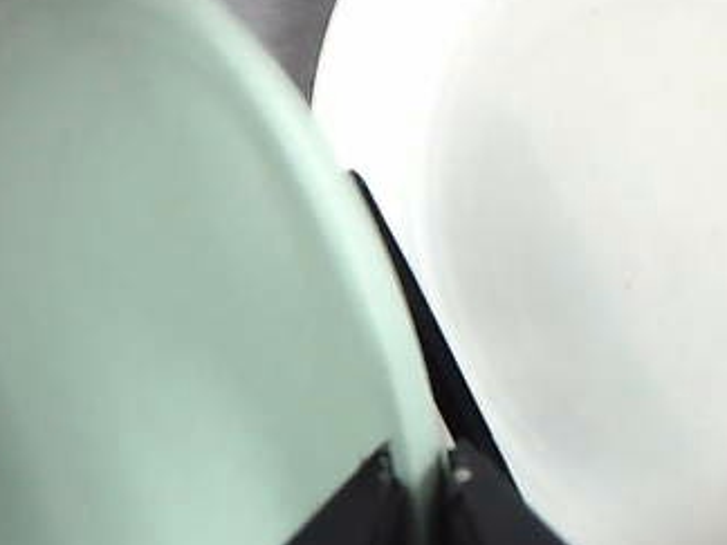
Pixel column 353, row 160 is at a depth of 0.282m.
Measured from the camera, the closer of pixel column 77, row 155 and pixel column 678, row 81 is pixel column 77, row 155.
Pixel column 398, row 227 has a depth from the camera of 0.286m.
